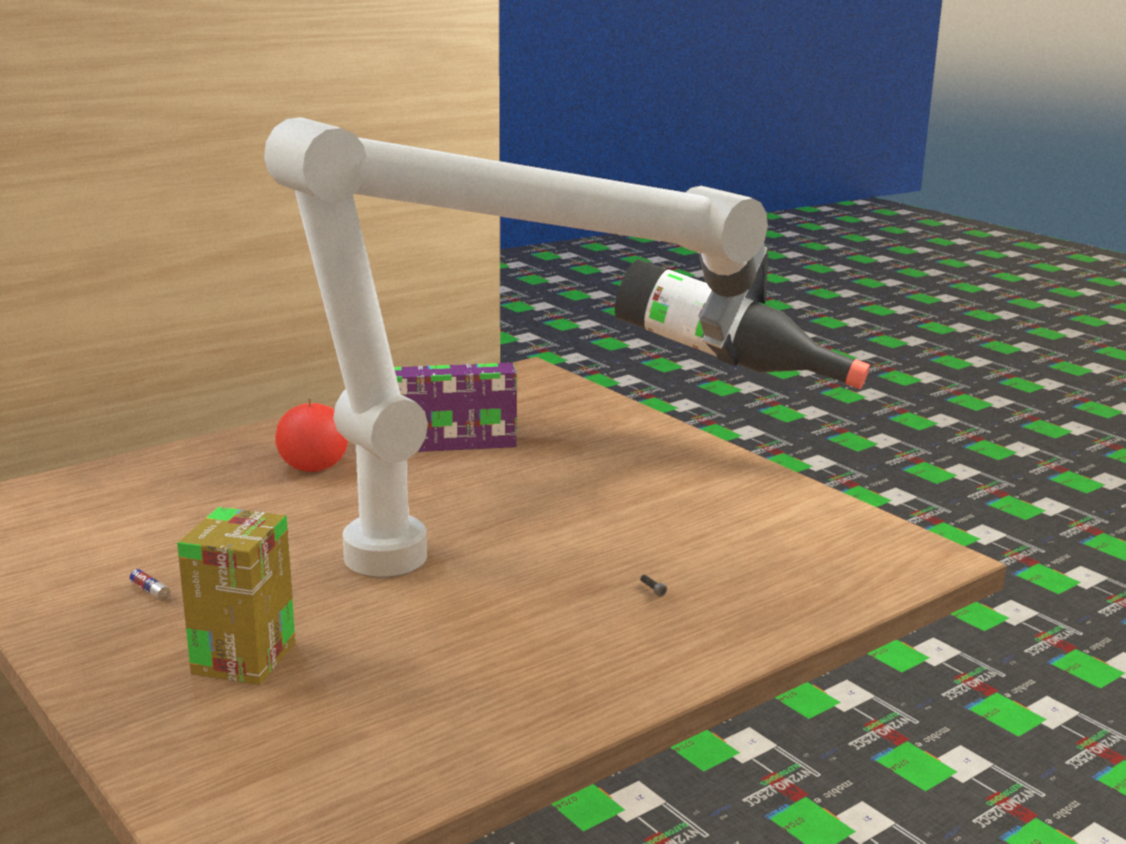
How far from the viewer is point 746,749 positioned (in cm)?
221.2

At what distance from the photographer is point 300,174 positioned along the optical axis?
3.612 ft

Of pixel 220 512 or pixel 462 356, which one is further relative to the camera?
pixel 462 356

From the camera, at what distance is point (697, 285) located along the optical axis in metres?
1.56

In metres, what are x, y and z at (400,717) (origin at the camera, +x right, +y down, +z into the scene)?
(-0.130, 0.237, 1.065)

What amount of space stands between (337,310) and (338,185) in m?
0.12

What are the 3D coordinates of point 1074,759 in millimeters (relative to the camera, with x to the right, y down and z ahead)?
(847, 558, 2200)

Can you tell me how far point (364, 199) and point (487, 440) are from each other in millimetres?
414

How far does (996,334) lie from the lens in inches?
171.38

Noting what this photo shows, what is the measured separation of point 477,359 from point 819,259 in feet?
11.45

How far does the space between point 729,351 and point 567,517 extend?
26.1 centimetres

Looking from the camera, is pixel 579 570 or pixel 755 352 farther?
pixel 755 352

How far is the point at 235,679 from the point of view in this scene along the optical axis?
1109 mm

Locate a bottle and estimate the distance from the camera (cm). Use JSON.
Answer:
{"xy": [751, 330], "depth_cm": 152.3}

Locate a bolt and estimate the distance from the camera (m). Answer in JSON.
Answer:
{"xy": [654, 585], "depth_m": 1.258}

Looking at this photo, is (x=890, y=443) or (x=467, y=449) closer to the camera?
(x=467, y=449)

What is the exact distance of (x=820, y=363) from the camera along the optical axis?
1.52 metres

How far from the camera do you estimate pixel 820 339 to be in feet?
14.01

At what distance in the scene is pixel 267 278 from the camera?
172.3cm
